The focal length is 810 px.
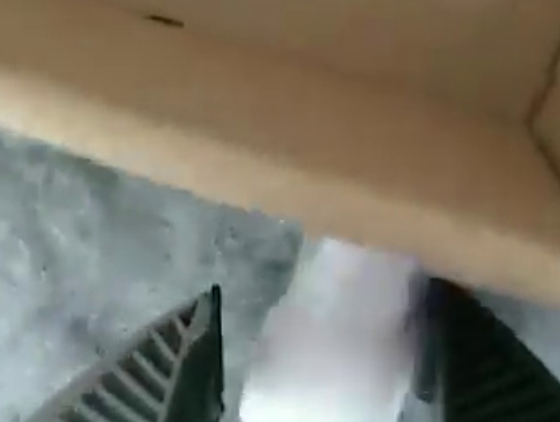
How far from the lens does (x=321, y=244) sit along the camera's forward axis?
123 mm

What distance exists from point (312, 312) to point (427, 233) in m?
0.039

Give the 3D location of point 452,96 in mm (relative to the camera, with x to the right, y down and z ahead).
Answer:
(26, -17, 122)

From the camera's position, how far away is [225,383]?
0.134m

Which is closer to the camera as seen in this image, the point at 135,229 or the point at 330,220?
the point at 330,220

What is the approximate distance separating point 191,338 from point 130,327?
0.070 ft

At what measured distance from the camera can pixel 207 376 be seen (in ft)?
0.382

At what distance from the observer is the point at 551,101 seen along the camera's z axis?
0.117 metres

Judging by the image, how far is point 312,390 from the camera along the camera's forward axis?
11.8 centimetres

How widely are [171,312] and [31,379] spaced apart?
0.106 feet

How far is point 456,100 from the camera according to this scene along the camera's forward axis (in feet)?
0.400

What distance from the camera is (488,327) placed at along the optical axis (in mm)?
121

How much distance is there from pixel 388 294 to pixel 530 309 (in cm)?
2.2

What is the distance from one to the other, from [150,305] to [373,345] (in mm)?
38

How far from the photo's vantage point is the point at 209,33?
0.123 metres

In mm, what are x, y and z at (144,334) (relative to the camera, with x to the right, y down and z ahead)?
(-20, 18, 118)

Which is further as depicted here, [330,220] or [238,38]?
[238,38]

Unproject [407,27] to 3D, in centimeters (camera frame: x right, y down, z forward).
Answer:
(1.9, -2.7, 11.9)

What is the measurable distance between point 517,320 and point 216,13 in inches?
2.57

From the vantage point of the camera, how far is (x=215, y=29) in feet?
0.402
